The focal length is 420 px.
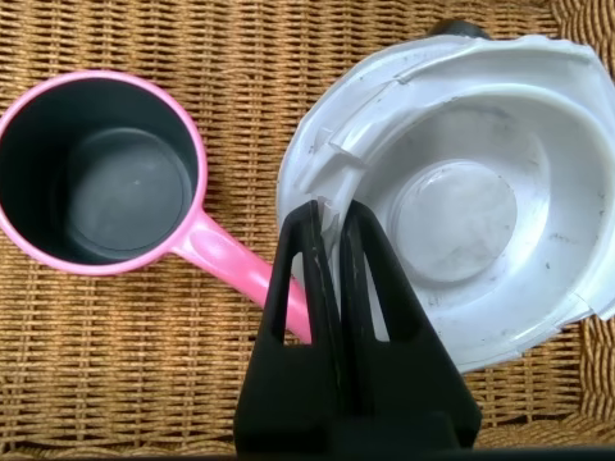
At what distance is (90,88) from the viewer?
18.3 centimetres

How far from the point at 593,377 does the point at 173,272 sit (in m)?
0.257

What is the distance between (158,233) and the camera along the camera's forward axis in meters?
0.224

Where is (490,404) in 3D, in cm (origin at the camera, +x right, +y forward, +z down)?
(11.0, 25.4, 10.5)

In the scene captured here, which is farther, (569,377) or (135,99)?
(569,377)

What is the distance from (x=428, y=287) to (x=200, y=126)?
16.5 cm

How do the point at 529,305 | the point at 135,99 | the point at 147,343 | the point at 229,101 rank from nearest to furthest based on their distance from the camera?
the point at 529,305 → the point at 135,99 → the point at 147,343 → the point at 229,101

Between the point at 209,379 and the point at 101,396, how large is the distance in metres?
0.056

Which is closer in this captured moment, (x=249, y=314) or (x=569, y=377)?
(x=249, y=314)

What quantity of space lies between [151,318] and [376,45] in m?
0.217

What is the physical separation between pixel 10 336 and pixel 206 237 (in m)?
0.130

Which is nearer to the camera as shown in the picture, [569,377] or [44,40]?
[44,40]

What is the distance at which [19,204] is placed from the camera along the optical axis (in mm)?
177

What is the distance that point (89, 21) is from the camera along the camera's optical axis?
23.5 centimetres

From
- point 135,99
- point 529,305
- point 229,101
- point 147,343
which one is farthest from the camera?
point 229,101

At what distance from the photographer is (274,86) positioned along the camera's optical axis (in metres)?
0.253

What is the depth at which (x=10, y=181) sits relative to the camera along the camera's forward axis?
0.173 metres

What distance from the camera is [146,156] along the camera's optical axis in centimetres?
22.7

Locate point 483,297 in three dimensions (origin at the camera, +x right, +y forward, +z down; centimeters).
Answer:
(5.9, 14.0, 2.2)

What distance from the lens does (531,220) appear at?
138 millimetres

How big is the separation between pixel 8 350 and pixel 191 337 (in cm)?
9.4

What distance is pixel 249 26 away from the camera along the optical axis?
0.253 m

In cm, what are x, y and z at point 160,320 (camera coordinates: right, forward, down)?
(-8.0, 22.4, 5.0)
